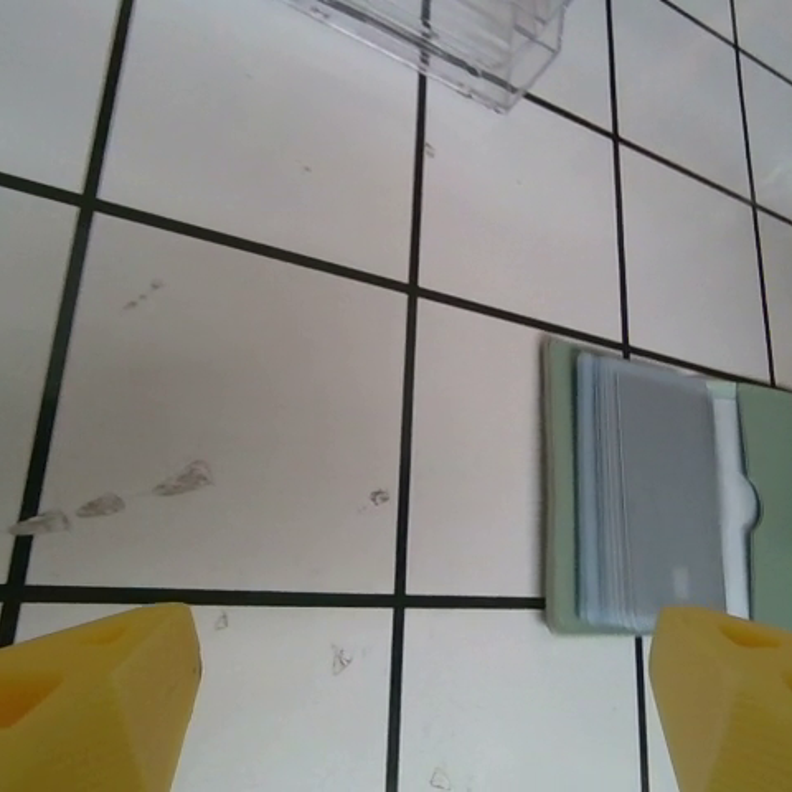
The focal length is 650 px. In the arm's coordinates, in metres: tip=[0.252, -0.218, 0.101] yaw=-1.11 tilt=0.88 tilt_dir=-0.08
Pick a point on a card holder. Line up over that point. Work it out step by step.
Card holder: at (791, 513)
Where the gripper would land: (239, 607)
Offset right in the picture: about 0.231 m
Offset up in the picture: about 0.033 m
Picture right, in the arm's axes = (cos(yaw), sin(yaw)) = (cos(-1.11), sin(-1.11)) = (0.445, -0.896)
Picture up, in the arm's axes = (-sin(yaw), cos(yaw)) = (0.896, 0.445)
Move = offset right * picture right + offset up * picture up = 0.231 * (0.445, -0.896) + 0.033 * (0.896, 0.445) = (0.132, -0.192) m
New position = tip + move = (0.252, -0.218) + (0.132, -0.192) = (0.384, -0.410) m
Length of the move = sqrt(0.132^2 + (-0.192)^2) = 0.233 m
Lined up already (within 0.02 m)? 0.233 >= 0.02, so no
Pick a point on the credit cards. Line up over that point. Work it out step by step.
Credit cards: at (650, 504)
Where the gripper would land: (239, 607)
Offset right in the picture: about 0.149 m
Offset up in the picture: about 0.034 m
Picture right, in the arm's axes = (cos(yaw), sin(yaw)) = (cos(-1.11), sin(-1.11)) = (0.445, -0.896)
Picture up, in the arm's axes = (-sin(yaw), cos(yaw)) = (0.896, 0.445)
Move = offset right * picture right + offset up * picture up = 0.149 * (0.445, -0.896) + 0.034 * (0.896, 0.445) = (0.097, -0.118) m
New position = tip + move = (0.252, -0.218) + (0.097, -0.118) = (0.349, -0.336) m
Length of the move = sqrt(0.097^2 + (-0.118)^2) = 0.153 m
Lined up already (within 0.02 m)? 0.153 >= 0.02, so no
